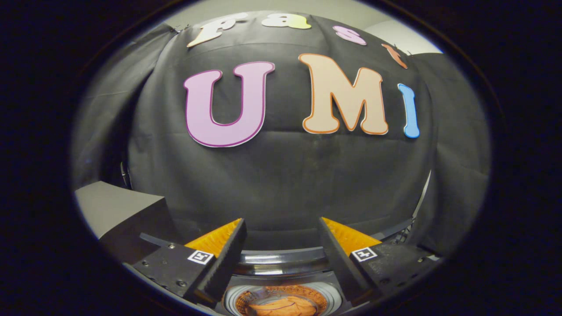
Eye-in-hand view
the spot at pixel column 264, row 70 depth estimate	0.274 m.
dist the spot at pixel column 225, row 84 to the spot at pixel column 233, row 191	0.299 m.
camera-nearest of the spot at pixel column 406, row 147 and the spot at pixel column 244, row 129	The spot at pixel column 244, row 129.
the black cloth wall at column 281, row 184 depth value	0.329 m.
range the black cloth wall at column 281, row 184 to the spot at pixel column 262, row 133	0.139 m.
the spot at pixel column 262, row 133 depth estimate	0.305 m.
